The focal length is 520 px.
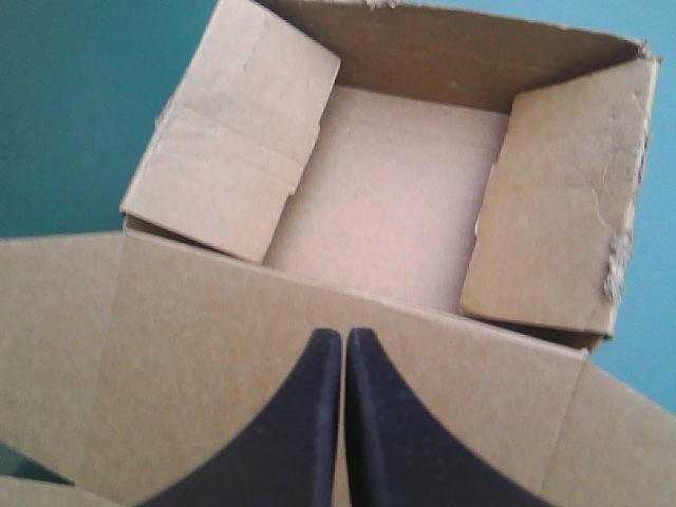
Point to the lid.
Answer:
(265, 350)

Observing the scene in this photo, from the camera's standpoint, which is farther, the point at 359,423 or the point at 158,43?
the point at 158,43

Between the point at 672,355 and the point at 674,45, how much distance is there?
0.24 meters

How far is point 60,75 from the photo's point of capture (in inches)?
19.67

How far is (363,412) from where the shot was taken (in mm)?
84

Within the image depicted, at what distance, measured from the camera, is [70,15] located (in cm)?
52.3

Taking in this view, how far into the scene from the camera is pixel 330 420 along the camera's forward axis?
0.271ft

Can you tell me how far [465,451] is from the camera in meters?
0.07

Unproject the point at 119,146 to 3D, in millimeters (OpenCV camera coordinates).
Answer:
(-193, -73, 467)

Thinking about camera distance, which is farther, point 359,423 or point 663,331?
point 663,331

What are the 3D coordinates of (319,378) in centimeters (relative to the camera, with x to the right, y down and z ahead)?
(-0.3, 2.7, 9.3)

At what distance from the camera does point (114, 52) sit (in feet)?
1.65

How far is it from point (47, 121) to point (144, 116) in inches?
3.63

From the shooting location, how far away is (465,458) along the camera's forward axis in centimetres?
7.1

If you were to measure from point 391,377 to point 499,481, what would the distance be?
0.03 meters

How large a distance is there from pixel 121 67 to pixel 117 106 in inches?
1.67

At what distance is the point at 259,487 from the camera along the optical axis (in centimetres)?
6.2

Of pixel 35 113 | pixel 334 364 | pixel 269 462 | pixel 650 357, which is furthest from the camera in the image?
pixel 35 113
